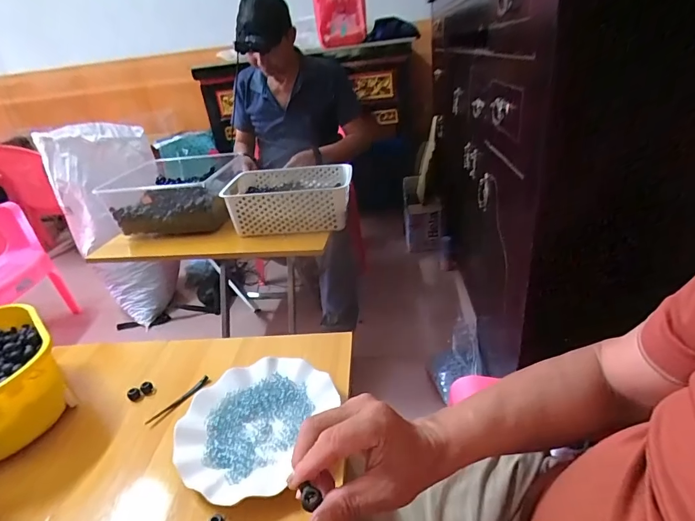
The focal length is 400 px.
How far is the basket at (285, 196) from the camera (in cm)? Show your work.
Edge pixels: (219, 196), (350, 187)
Real size ≈ 34.1 cm
Apparent size = √((350 − 219)² + (196 − 187)²) = 131 px
Distance from the camera = focal length × real size / apparent size = 400 × 34.1 / 131 = 104.1 cm
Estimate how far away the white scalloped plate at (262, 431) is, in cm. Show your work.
Edge pixels: (303, 358), (209, 502)
Real size ≈ 20.1 cm
Apparent size = √((303 − 209)² + (502 − 358)²) = 172 px
Distance from the camera = focal length × real size / apparent size = 400 × 20.1 / 172 = 46.7 cm
